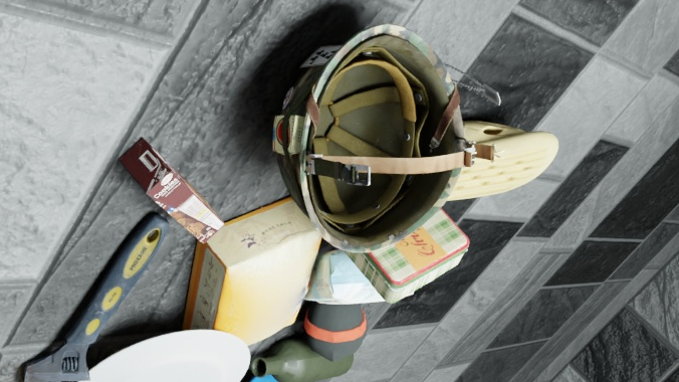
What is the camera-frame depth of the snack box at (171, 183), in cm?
93.0
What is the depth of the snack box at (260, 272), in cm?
114.6
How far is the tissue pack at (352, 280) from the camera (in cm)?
119.0
